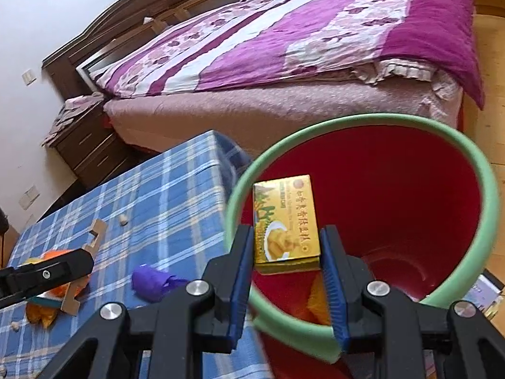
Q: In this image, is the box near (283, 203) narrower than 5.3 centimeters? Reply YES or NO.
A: YES.
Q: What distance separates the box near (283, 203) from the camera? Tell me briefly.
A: Somewhere near 12.7 centimeters.
